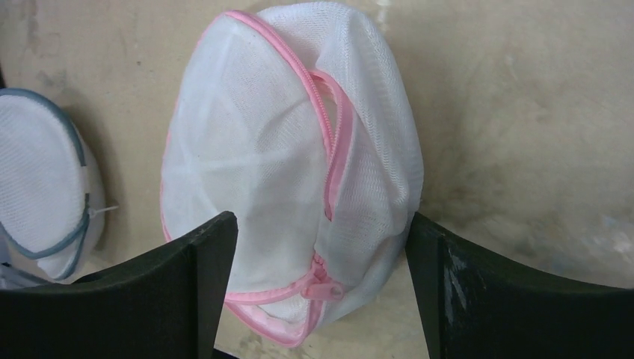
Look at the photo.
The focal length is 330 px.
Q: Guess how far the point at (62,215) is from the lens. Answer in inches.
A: ~11.9 in.
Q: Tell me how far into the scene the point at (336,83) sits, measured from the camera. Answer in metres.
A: ~0.124 m.
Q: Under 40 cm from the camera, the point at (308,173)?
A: Yes.
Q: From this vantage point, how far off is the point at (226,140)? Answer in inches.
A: ~6.1 in.
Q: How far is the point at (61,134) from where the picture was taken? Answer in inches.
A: ~11.0 in.
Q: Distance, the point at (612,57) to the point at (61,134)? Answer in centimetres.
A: ~37.0 cm.
